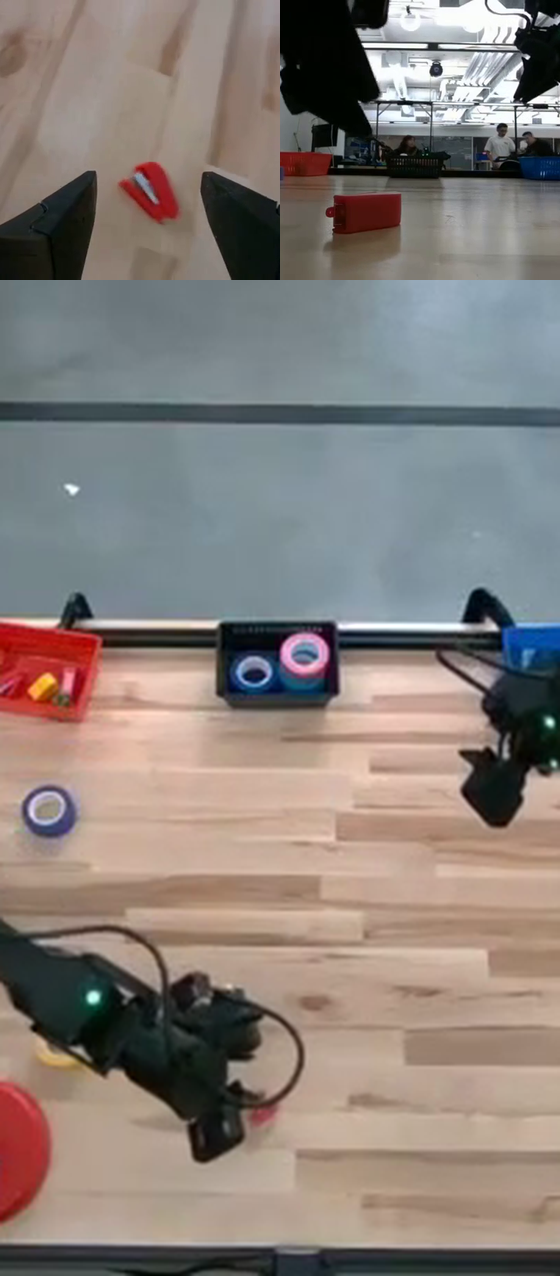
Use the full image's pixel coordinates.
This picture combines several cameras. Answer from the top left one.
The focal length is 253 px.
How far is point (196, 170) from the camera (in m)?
0.191
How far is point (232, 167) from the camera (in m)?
0.203
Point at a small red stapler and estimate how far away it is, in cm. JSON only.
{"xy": [148, 190], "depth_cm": 16.3}
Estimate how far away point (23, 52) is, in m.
0.167
